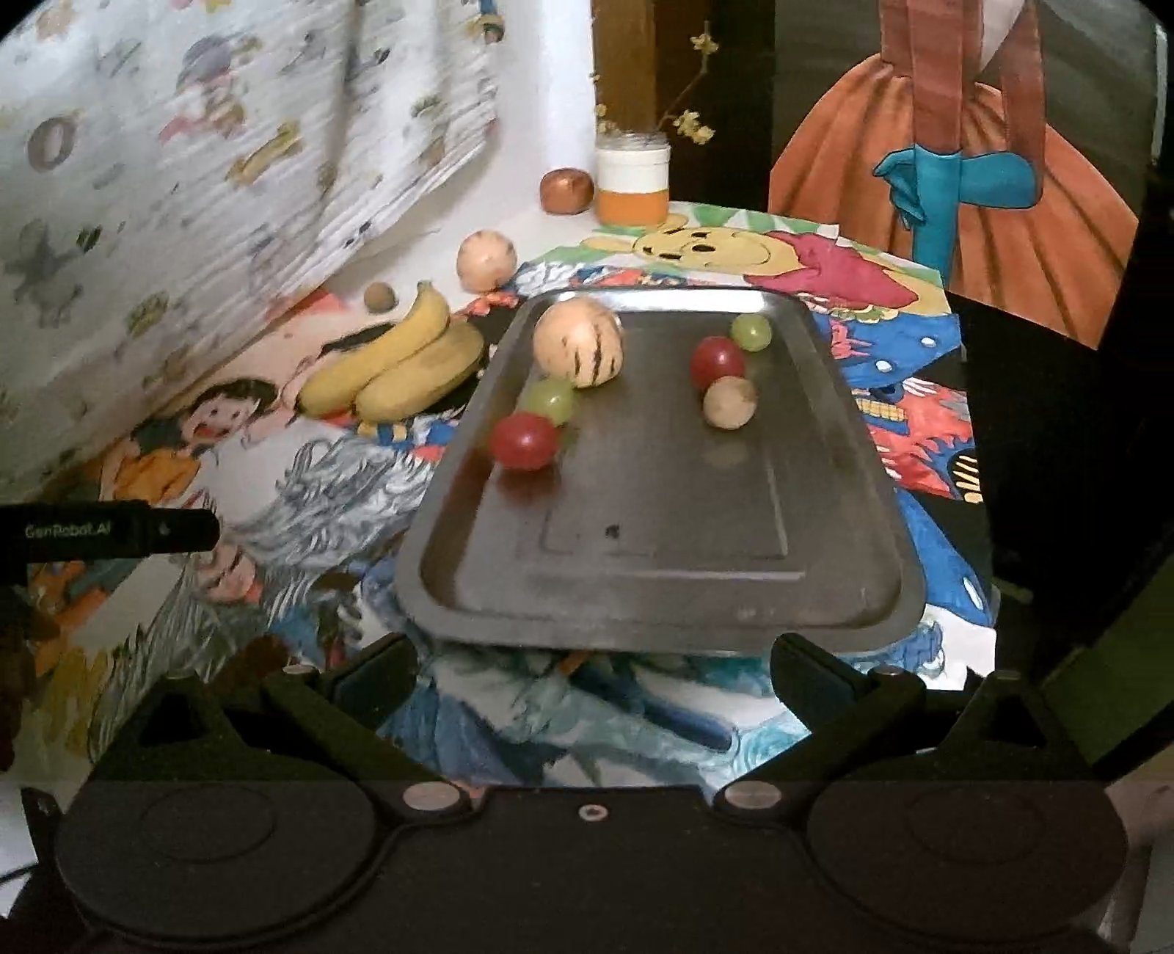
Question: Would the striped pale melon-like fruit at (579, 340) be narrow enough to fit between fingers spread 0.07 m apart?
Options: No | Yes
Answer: Yes

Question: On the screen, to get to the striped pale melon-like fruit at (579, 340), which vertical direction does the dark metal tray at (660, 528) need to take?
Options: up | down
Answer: up

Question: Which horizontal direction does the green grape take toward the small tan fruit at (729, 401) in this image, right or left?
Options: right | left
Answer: right

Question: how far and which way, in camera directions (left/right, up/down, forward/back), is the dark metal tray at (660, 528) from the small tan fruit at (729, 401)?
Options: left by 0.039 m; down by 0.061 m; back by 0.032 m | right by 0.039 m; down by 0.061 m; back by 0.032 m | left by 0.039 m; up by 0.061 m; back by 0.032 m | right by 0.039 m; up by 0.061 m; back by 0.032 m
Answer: left by 0.039 m; down by 0.061 m; back by 0.032 m

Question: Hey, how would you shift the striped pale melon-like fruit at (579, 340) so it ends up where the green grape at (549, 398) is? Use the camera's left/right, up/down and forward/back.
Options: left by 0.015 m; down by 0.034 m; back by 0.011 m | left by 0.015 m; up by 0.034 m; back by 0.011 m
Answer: left by 0.015 m; down by 0.034 m; back by 0.011 m

